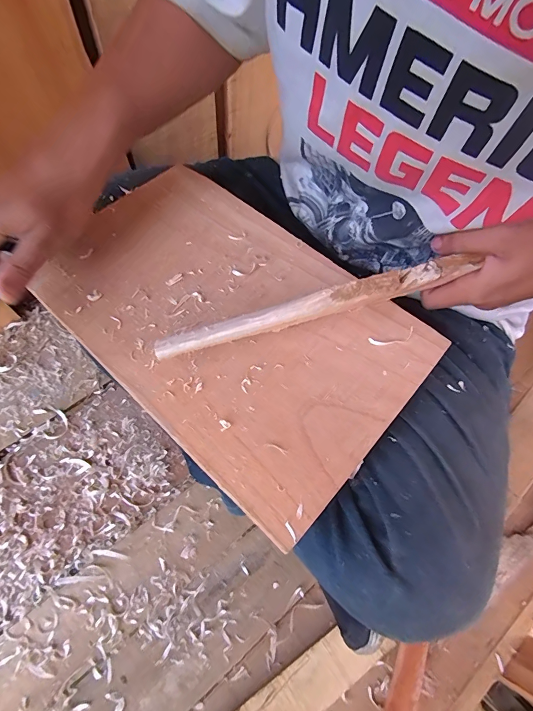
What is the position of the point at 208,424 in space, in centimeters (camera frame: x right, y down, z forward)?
(-4.1, 4.9, 27.1)

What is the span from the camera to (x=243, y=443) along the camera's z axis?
0.867 ft

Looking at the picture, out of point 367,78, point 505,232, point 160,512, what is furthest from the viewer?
point 160,512

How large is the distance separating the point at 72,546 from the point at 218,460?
299mm

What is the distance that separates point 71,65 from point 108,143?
168mm

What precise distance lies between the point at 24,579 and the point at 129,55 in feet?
1.706

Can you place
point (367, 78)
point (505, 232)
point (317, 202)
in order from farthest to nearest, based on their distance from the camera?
point (317, 202), point (505, 232), point (367, 78)

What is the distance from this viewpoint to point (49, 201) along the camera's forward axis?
267 mm

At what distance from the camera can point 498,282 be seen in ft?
0.939

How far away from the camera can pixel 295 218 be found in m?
0.414

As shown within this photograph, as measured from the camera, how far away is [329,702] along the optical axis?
37.8 centimetres

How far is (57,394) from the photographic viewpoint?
0.506 m

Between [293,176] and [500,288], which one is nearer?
[500,288]

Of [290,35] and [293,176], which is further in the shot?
[293,176]

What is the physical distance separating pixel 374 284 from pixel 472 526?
0.583 ft

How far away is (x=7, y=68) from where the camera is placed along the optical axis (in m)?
0.341

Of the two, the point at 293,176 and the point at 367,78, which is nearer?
the point at 367,78

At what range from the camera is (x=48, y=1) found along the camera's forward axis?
327mm

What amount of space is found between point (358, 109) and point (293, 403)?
0.684 feet

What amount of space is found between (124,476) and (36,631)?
0.170 m

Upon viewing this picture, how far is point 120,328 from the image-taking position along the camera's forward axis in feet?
1.006

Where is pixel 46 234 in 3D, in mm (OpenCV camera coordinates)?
(-159, -88, 274)

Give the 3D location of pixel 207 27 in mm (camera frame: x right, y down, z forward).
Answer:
(-47, -262, 302)
